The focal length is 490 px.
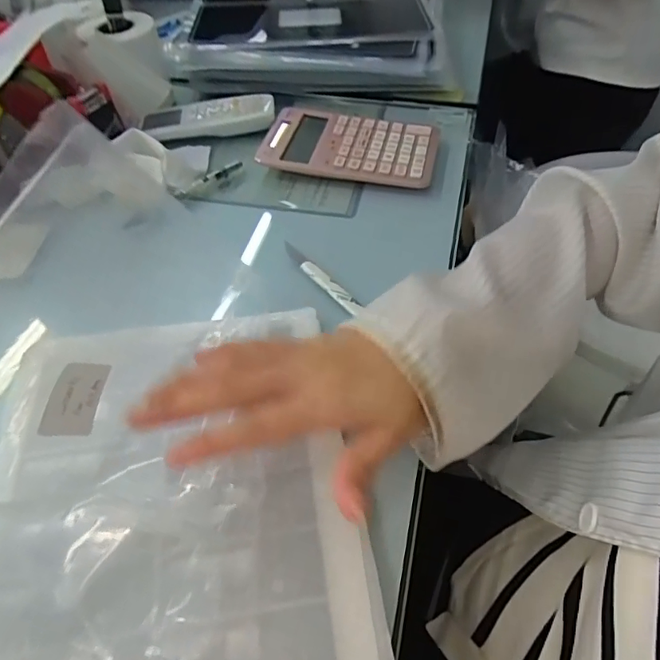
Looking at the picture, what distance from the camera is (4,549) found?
0.27 meters

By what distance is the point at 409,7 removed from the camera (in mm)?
645

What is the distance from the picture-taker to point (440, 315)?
261 mm

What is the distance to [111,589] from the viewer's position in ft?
0.85

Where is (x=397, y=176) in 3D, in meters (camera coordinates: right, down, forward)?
(0.065, -0.149, 0.477)

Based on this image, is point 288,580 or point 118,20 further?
point 118,20

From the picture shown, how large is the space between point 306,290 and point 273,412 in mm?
193

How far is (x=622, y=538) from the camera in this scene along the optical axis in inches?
9.77

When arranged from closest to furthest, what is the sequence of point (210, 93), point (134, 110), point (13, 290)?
point (13, 290), point (134, 110), point (210, 93)

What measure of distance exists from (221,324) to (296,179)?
0.657 feet

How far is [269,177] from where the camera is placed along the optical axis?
502 mm

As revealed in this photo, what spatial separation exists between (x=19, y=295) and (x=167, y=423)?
0.968 feet

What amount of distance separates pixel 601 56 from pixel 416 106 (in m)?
0.53

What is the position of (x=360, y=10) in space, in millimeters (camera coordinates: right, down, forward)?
(41, -423, 653)

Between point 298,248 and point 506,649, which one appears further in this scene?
point 298,248

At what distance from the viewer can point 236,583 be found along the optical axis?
0.26 m

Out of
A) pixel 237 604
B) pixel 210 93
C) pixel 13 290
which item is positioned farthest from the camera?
pixel 210 93

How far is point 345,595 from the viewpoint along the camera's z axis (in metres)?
0.26

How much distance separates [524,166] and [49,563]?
0.80 metres

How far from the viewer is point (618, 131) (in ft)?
3.41

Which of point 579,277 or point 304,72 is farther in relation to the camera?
point 304,72

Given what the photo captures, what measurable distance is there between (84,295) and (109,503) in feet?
0.80

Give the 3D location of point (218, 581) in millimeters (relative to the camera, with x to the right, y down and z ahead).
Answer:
(-59, 133, 260)
